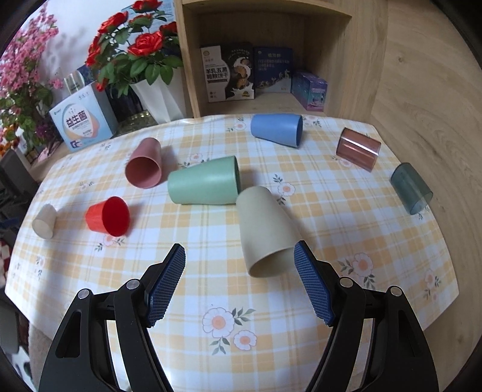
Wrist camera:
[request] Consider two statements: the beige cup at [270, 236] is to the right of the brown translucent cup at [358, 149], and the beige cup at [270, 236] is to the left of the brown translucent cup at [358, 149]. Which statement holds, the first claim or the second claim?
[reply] The second claim.
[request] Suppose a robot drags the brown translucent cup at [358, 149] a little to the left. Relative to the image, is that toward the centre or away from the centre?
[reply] Toward the centre.
